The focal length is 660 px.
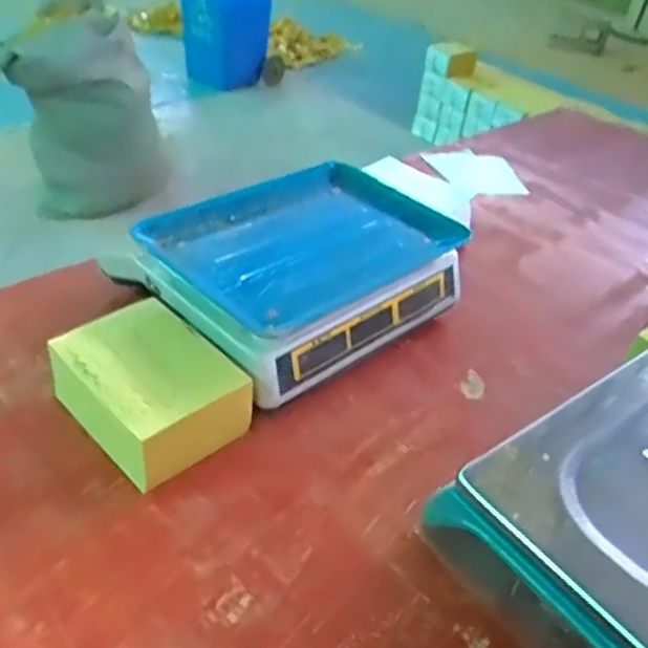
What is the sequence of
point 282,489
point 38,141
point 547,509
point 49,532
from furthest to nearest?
point 38,141 → point 282,489 → point 49,532 → point 547,509

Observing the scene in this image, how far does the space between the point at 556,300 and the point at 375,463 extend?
14.28 inches

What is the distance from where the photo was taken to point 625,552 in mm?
455

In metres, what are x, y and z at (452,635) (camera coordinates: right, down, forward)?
(0.098, 0.237, 0.504)

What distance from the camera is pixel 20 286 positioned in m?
0.761

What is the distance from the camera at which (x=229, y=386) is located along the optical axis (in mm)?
583

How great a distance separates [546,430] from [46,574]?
0.411 meters

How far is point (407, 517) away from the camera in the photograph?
0.595 meters

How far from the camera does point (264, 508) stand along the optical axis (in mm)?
581

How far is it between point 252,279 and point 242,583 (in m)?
0.289

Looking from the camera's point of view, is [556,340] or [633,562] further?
[556,340]

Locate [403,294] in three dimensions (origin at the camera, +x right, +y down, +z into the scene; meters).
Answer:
(0.087, -0.033, 0.731)

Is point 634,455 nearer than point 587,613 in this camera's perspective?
No

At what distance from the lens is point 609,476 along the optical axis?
51.1 cm

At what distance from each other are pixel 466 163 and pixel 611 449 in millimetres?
760

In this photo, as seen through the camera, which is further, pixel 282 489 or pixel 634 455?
pixel 282 489

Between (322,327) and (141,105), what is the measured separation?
5.913 ft

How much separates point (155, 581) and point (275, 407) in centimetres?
19.3

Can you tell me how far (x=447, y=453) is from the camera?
642 mm

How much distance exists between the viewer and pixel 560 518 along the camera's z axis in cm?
47.8

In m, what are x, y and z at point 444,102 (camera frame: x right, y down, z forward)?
(0.495, -0.914, 2.735)

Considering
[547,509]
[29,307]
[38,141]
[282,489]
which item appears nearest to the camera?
[547,509]

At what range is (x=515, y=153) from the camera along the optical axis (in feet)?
4.361
